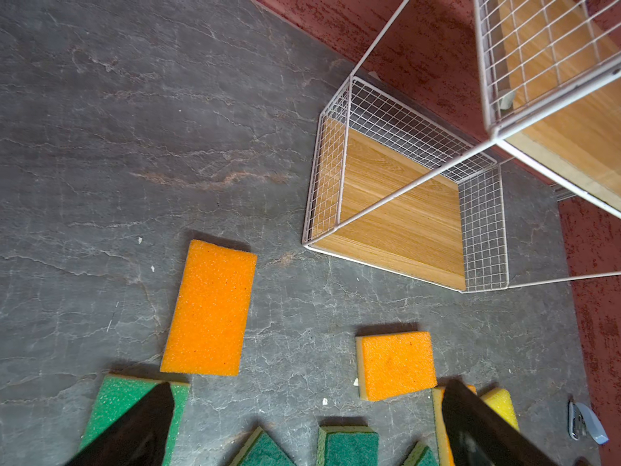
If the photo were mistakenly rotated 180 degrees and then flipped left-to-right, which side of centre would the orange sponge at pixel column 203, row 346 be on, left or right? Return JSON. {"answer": "left"}
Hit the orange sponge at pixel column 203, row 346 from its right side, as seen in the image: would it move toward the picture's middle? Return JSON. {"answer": "no"}
